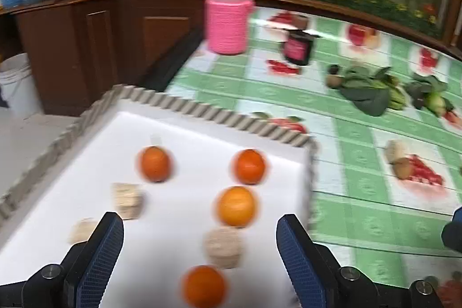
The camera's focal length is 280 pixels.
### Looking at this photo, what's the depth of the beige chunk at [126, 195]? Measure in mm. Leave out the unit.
200

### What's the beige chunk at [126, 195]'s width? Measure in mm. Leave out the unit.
22

